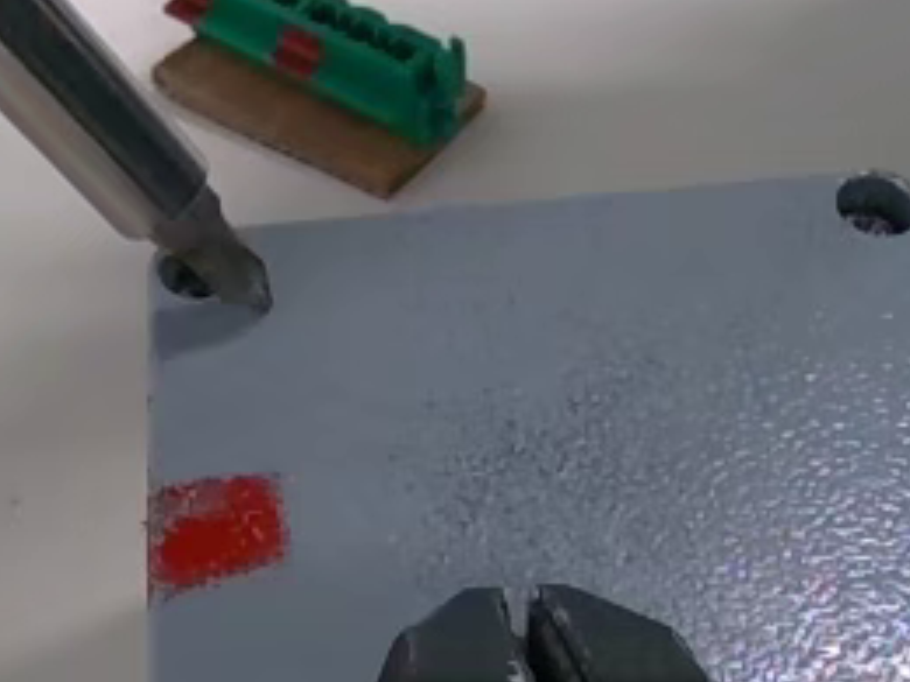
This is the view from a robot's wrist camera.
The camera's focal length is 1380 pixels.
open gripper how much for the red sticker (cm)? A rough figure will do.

1 cm.

